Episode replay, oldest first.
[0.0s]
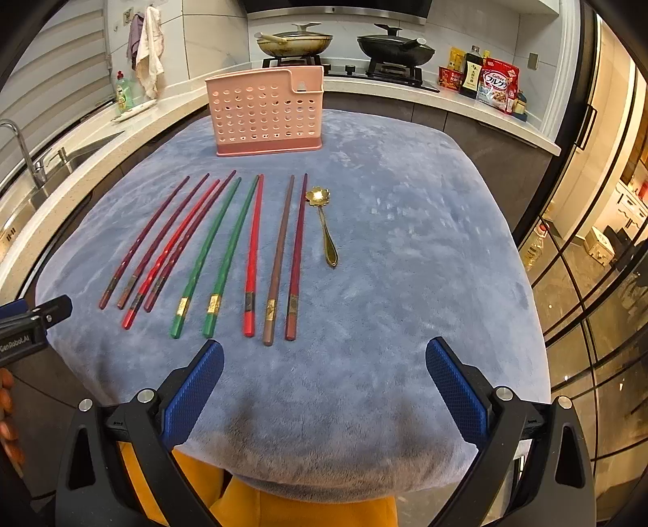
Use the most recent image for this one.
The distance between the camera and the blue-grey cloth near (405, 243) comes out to 262 mm.
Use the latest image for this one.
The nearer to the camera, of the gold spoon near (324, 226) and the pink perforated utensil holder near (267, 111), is the gold spoon.
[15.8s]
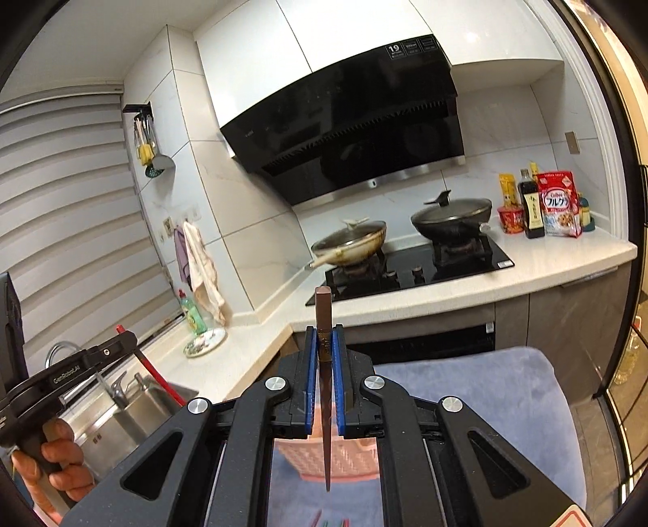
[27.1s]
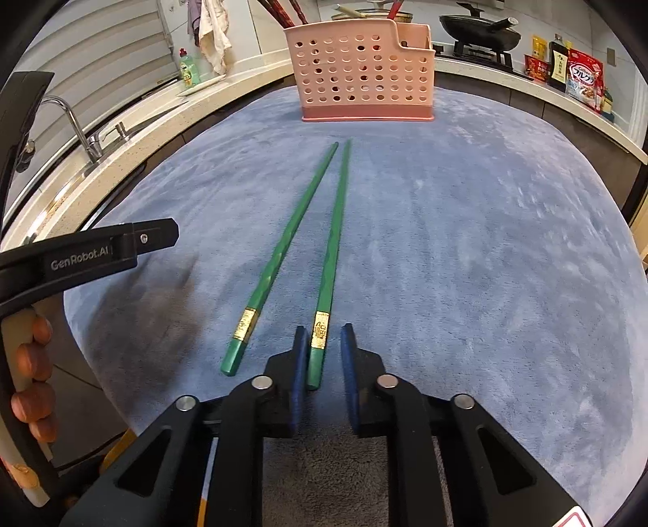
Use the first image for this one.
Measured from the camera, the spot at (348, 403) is 163 mm away.
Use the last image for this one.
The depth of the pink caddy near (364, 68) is 233 mm.
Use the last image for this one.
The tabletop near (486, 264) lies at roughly 137 mm from the camera.
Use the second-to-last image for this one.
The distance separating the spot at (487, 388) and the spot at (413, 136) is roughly 935 mm.
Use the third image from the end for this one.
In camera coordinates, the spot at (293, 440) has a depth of 144 mm.
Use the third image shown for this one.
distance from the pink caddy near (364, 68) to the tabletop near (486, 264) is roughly 271 mm
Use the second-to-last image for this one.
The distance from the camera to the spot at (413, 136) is 878 mm.
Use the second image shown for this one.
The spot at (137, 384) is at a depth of 699 mm.
